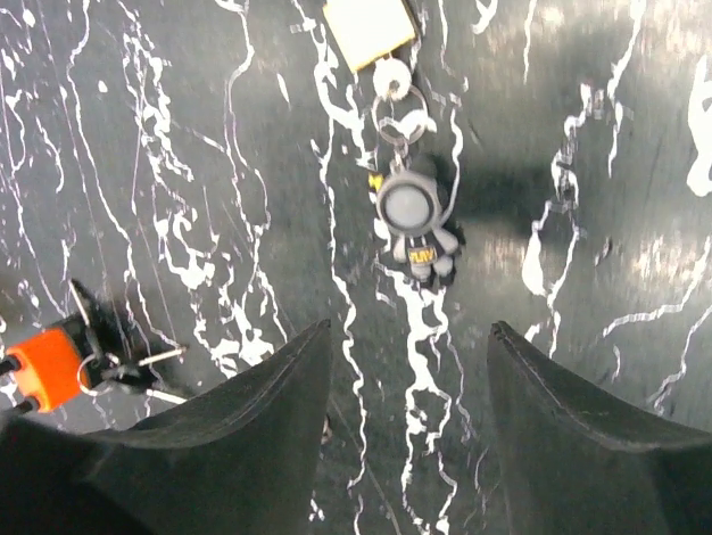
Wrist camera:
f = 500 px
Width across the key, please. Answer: 16 millimeters
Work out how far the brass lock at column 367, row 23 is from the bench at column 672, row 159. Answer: 124 millimeters
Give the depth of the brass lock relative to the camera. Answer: 185 millimeters
